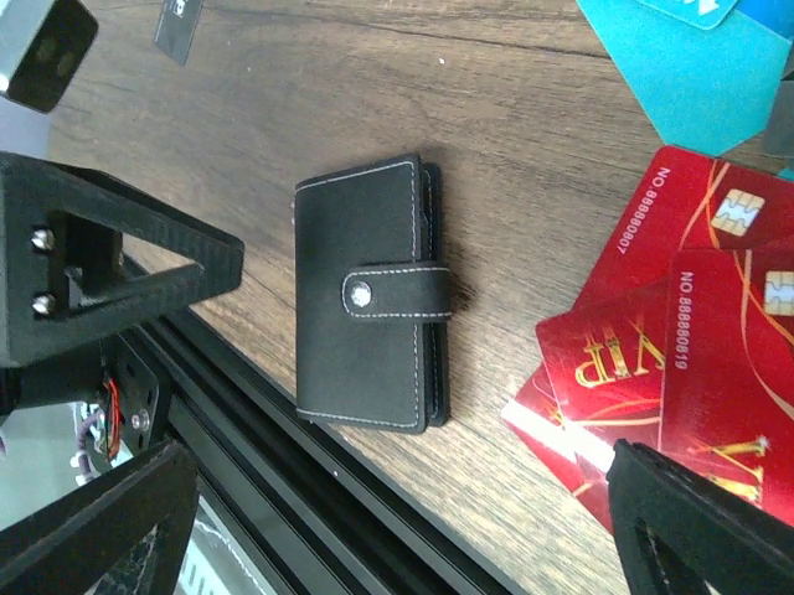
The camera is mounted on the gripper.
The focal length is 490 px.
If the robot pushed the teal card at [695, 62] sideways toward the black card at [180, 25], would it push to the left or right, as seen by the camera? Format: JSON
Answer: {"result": "left"}
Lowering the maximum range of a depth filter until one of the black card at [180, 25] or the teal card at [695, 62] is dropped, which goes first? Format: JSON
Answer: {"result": "the black card"}
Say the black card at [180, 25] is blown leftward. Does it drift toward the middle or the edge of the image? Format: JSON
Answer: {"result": "the edge"}
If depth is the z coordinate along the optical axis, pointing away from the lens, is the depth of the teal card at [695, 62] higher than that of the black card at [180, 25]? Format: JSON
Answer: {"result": "no"}
